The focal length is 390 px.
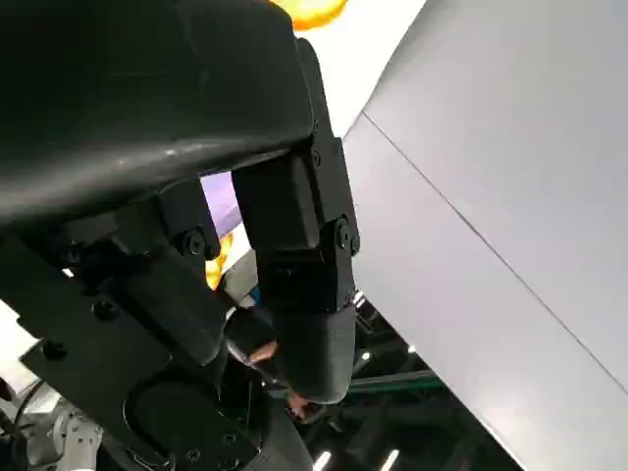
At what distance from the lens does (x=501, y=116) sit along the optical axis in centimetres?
45.4

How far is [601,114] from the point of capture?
39.0 cm

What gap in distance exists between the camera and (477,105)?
1.534 feet

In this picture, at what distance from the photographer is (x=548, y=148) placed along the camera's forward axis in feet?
1.433

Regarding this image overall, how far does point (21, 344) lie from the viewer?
0.296 meters

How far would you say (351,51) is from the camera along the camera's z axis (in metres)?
0.377

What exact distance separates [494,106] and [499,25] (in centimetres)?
8.7

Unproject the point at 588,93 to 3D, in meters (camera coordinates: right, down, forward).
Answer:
(0.274, -0.147, 0.389)

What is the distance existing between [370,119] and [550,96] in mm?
249

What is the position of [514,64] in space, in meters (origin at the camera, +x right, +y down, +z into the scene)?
(0.214, -0.191, 0.420)

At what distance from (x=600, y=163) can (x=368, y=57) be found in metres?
0.276

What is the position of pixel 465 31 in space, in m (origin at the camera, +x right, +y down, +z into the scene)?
(0.167, -0.236, 0.438)

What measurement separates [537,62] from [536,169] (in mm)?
120

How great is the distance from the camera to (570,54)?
15.13 inches

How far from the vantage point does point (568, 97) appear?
1.320ft

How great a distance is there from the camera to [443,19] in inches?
17.62

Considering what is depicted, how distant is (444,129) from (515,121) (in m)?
0.089
